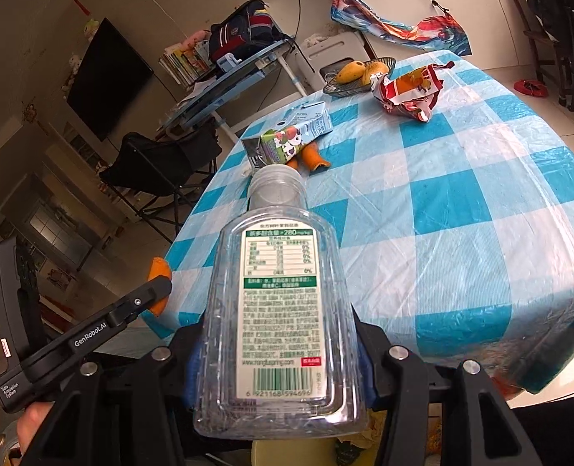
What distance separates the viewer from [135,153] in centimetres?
91.5

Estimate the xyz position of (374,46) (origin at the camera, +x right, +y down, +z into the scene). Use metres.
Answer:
(0.423, -0.893, 0.937)

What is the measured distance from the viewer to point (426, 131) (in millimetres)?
219

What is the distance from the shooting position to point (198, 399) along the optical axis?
2.50 inches

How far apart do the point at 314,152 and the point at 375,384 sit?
0.846 feet

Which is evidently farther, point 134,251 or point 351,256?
point 134,251

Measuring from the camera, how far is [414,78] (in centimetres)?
22.4

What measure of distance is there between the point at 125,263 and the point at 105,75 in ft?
6.038

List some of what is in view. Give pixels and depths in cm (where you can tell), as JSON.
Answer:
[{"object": "clear plastic bottle", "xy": [279, 315]}, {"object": "yellow bin", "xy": [271, 462], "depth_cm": 25.2}]

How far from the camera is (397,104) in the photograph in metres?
0.253

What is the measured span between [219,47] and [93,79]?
62.25 inches

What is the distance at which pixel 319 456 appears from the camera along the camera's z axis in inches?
13.32

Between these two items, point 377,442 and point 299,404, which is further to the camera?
point 377,442

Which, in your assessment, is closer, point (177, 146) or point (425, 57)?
point (425, 57)

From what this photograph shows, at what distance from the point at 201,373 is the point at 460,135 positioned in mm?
256

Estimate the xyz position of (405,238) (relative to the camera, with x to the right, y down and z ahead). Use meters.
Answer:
(0.078, 0.003, 0.157)

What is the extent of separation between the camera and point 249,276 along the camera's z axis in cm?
9.2

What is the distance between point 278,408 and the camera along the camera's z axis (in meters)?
0.060
